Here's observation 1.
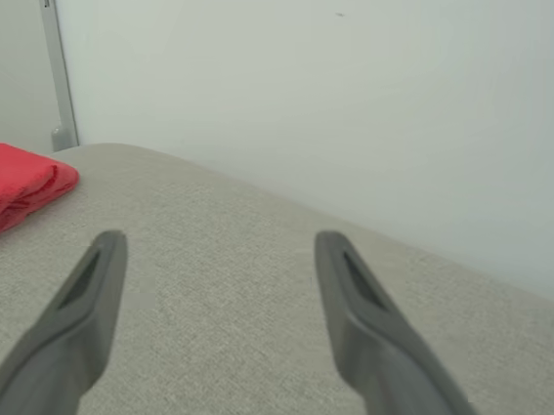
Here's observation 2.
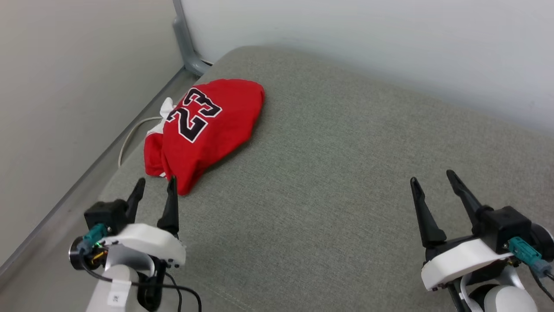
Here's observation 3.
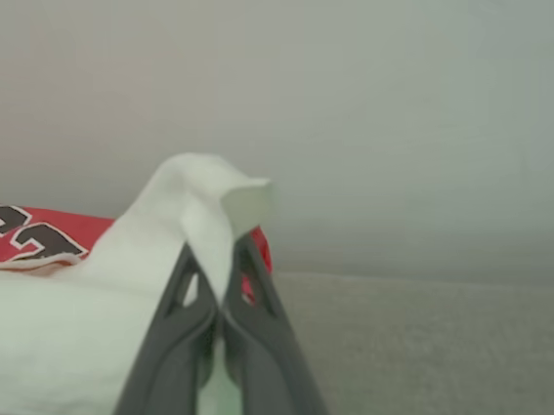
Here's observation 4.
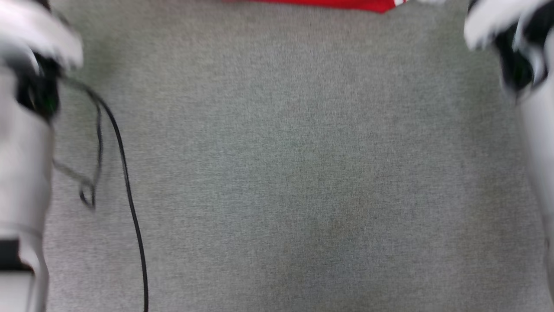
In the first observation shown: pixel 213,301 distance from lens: 33cm
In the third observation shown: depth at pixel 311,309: 25cm
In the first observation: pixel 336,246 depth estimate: 10cm
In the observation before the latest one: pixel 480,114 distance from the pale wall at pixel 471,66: 4cm
